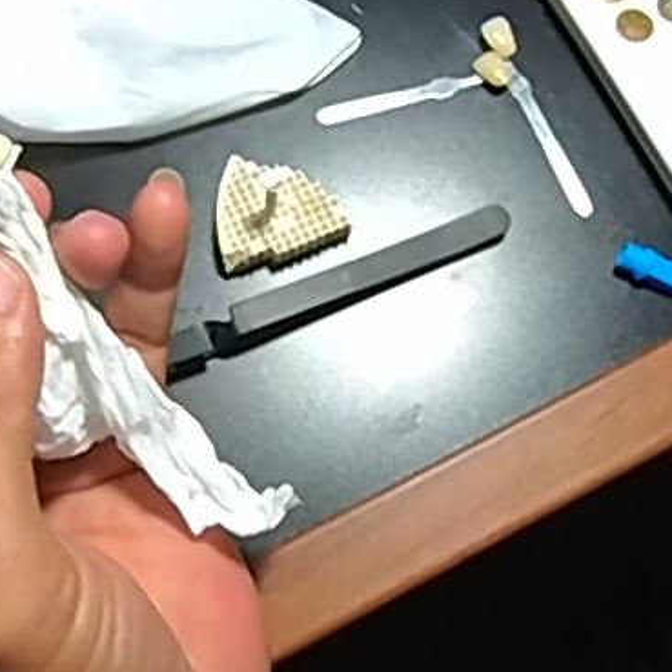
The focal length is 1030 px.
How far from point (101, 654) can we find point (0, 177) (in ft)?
0.276

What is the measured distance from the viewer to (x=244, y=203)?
26.9cm

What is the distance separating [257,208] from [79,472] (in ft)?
0.279

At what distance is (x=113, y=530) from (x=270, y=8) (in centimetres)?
15.7

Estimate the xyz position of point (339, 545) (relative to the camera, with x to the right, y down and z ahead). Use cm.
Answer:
(0.1, 5.1, 25.5)

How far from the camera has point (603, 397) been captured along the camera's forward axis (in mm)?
271

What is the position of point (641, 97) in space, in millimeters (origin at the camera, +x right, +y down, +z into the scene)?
(83, -65, 282)

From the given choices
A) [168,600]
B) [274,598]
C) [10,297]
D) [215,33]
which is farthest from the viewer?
[215,33]

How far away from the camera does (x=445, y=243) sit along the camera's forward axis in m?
0.275

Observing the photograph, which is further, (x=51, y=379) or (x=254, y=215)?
(x=254, y=215)

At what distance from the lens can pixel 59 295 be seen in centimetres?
19.2

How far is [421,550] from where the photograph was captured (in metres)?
0.256

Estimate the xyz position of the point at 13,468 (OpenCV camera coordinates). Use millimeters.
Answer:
(-55, 23, 173)

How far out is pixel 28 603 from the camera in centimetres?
16.9

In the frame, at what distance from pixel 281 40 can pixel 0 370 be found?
0.491ft

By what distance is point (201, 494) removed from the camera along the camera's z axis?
22.4 cm

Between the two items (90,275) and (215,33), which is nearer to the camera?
(90,275)

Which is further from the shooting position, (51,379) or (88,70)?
(88,70)

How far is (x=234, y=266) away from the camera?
26.8 centimetres

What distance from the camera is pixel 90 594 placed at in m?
0.179

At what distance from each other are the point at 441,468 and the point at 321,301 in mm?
53

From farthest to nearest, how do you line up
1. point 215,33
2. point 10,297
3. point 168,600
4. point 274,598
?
1. point 215,33
2. point 274,598
3. point 168,600
4. point 10,297
